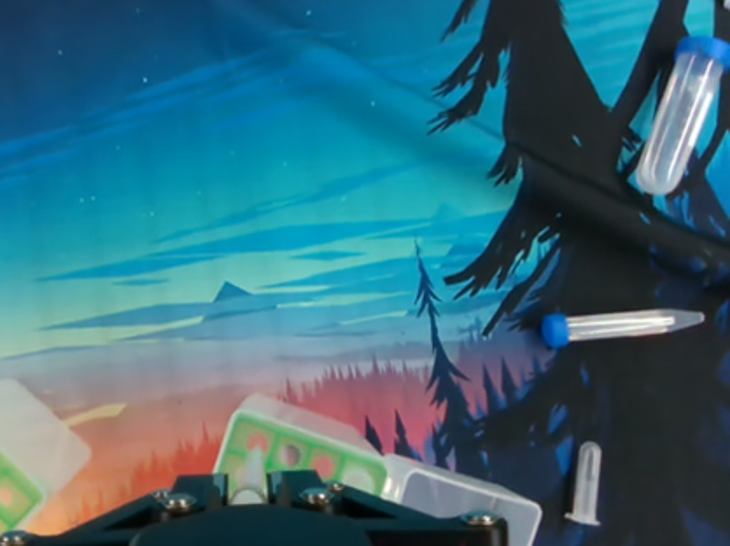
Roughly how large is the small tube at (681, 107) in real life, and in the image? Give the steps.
Actual size ≈ 10.6 cm
Edge pixels: (646, 191), (712, 38)
Size in the image = √((712 - 646)² + (191 - 38)²) = 167 px
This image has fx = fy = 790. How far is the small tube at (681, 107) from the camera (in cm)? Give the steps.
Distance from the camera = focal length × actual size / size in the image = 790 × 10.6 / 167 = 50.1 cm
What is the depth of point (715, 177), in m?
0.541
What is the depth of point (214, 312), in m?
0.551
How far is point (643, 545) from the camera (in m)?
0.534
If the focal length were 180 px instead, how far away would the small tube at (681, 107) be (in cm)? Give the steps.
Distance from the camera = focal length × actual size / size in the image = 180 × 10.6 / 167 = 11.4 cm
